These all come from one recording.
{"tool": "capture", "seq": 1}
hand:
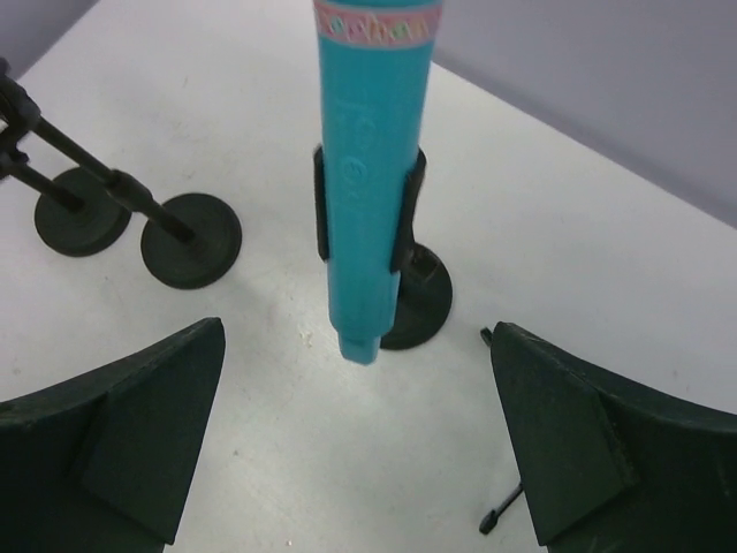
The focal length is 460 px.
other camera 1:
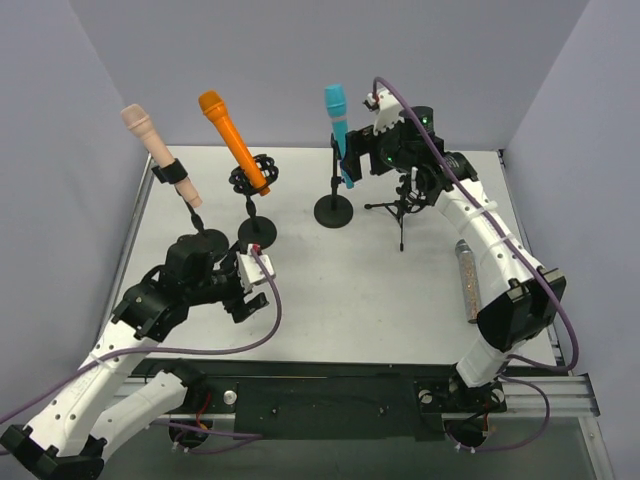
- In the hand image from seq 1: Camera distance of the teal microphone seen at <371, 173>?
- about 14.9 centimeters
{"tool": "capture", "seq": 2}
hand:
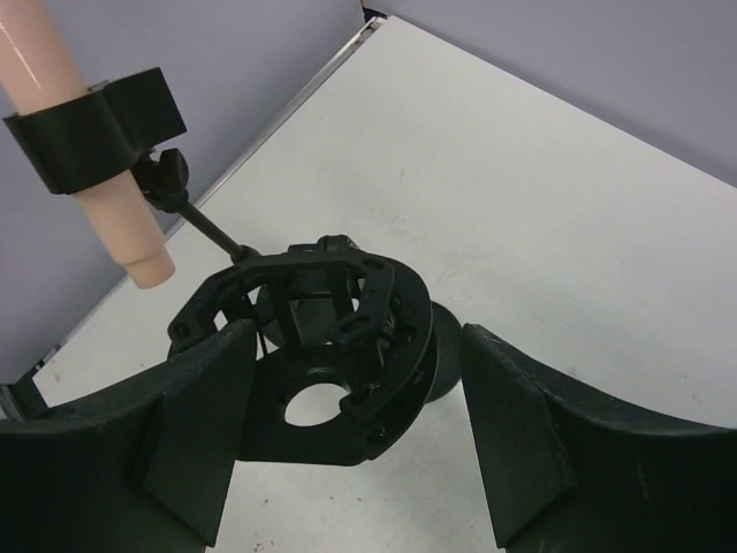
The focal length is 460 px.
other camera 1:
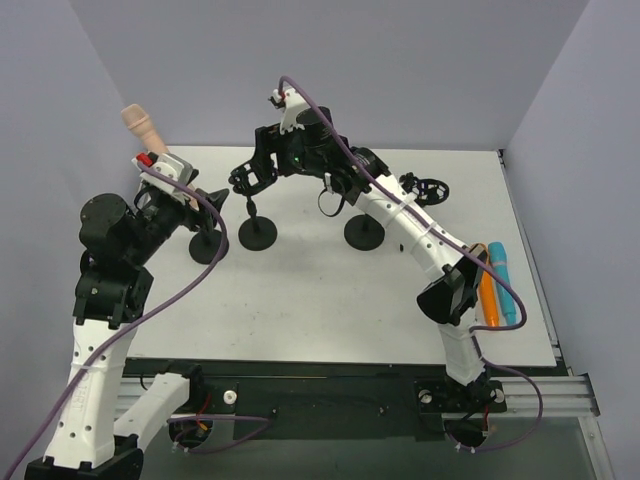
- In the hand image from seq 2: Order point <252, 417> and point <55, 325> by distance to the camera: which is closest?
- point <252, 417>
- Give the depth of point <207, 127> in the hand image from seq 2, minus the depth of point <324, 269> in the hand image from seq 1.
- 13.3 centimeters
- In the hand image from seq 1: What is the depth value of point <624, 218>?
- about 47.1 centimeters
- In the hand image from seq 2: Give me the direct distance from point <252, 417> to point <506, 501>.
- about 11.4 centimeters
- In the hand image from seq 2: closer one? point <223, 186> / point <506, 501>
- point <506, 501>
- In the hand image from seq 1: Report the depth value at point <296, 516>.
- about 41.5 centimeters
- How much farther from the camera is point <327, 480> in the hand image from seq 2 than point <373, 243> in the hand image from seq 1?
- 28.1 centimeters
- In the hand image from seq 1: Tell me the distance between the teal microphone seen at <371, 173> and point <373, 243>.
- about 3.0 centimeters
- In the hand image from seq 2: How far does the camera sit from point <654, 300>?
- about 43.8 centimeters
